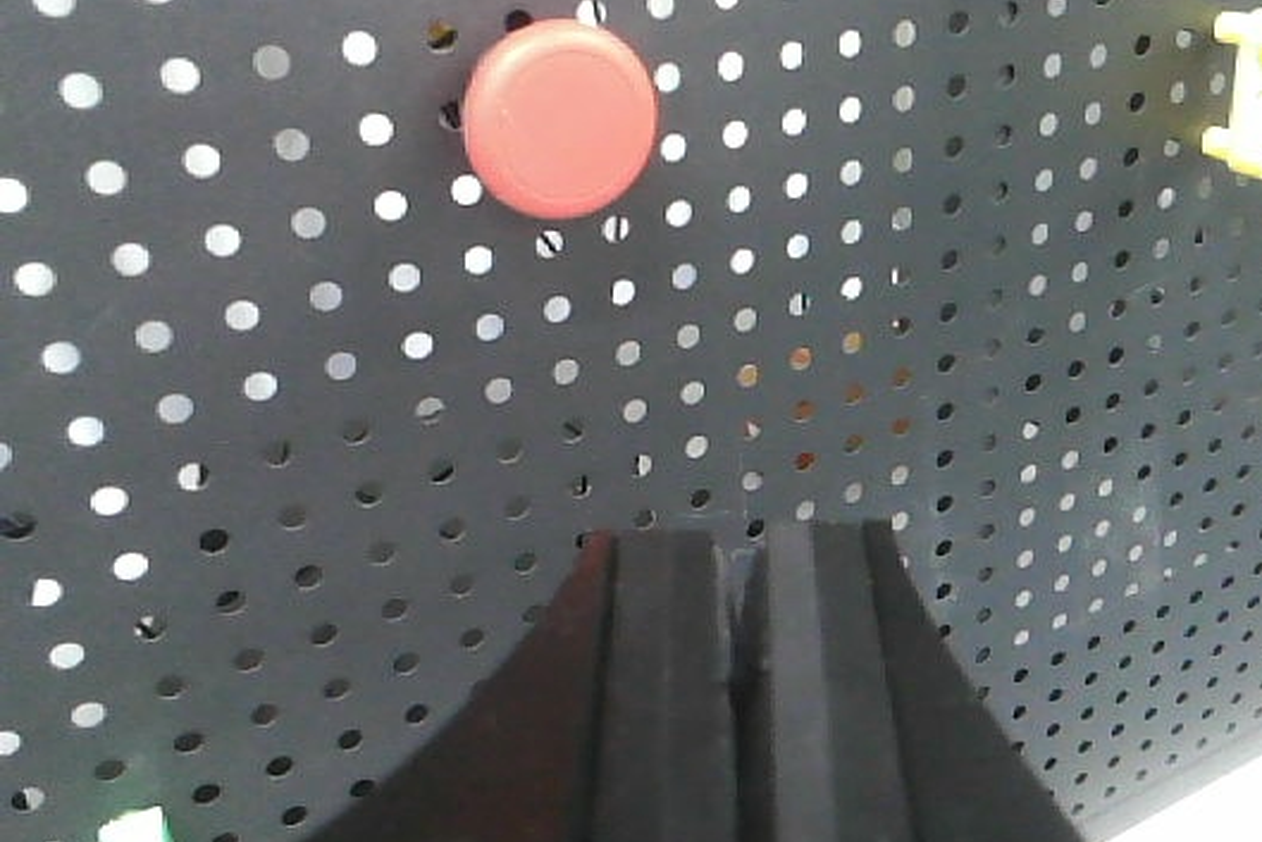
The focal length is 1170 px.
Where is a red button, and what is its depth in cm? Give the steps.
Pixel: (564, 118)
Edges: (514, 209), (603, 30)
Span in pixels = sqrt((603 - 514)**2 + (209 - 30)**2) = 200 px
Real span ~ 3.8 cm
Distance from the camera = focal length * real span / span in pixels = 1170 * 3.8 / 200 = 22.2 cm
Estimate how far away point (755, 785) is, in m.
0.08
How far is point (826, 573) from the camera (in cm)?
10.0
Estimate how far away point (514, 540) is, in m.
0.28
